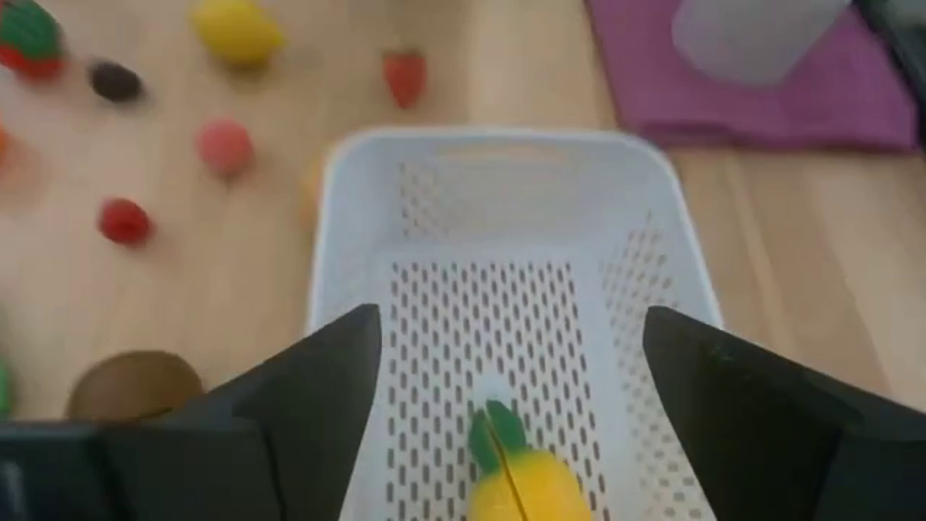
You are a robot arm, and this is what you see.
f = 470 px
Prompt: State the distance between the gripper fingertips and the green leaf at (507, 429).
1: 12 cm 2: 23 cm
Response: 1

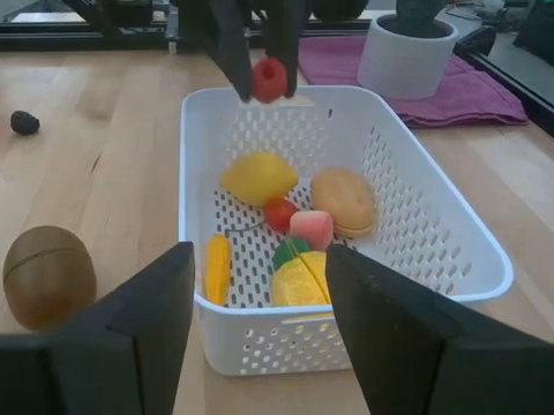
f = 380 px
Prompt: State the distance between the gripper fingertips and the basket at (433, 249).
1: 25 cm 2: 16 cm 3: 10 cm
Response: 2

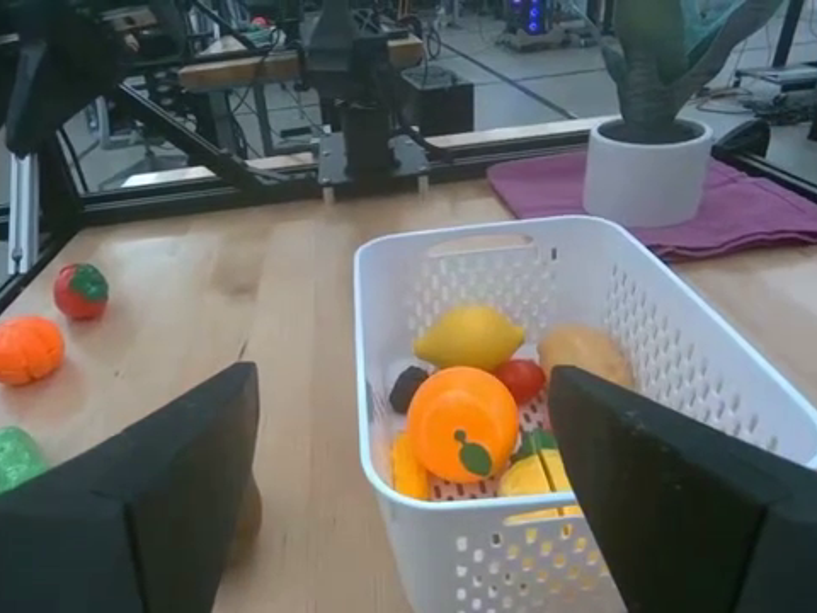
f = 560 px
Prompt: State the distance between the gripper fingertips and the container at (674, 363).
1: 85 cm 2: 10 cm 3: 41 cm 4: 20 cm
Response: 4

